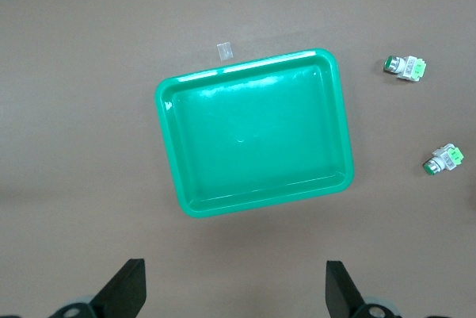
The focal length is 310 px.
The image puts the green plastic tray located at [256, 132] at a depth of 59.7cm.
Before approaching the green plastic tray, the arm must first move 1.0cm right and 6.1cm up.
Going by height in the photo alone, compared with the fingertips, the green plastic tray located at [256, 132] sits higher.
